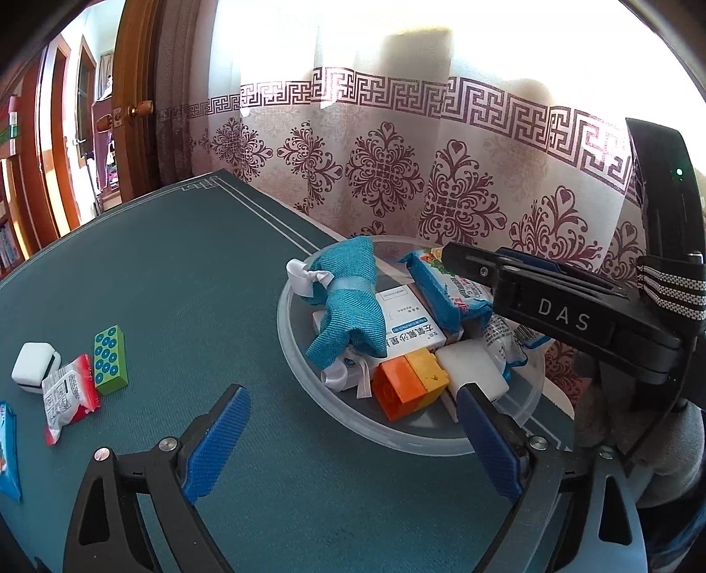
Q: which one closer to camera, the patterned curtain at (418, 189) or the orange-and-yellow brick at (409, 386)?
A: the orange-and-yellow brick
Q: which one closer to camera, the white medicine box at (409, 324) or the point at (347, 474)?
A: the point at (347, 474)
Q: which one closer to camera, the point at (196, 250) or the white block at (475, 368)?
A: the white block at (475, 368)
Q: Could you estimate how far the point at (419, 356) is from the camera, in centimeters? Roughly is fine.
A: ~18 cm
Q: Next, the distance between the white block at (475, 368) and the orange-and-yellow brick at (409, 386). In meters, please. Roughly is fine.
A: ~0.06 m
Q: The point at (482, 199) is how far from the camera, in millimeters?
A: ~255 mm
